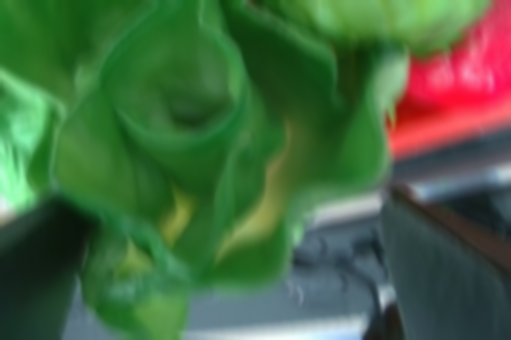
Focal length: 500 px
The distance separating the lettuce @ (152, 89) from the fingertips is 4.5 cm.
